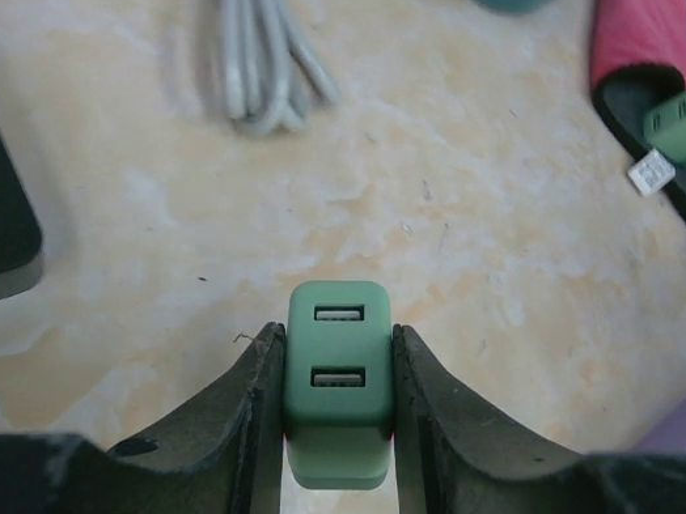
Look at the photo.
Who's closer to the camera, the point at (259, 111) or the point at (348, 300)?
the point at (348, 300)
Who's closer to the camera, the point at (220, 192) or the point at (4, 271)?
the point at (4, 271)
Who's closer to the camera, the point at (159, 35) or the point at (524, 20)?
the point at (159, 35)
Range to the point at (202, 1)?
~25.3 centimeters
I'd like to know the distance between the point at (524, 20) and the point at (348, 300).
~30.0 centimeters
